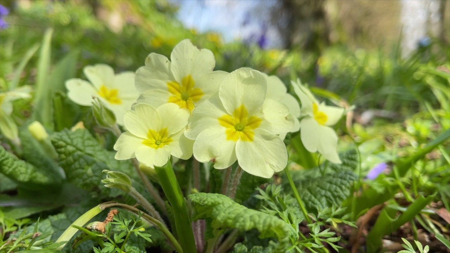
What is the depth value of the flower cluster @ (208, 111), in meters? 0.109 meters
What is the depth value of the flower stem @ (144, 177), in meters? 0.129 meters
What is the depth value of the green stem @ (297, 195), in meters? 0.124 meters
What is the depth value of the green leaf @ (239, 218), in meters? 0.093 meters
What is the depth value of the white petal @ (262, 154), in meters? 0.106 meters
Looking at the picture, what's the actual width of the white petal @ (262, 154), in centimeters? 1.5 centimeters
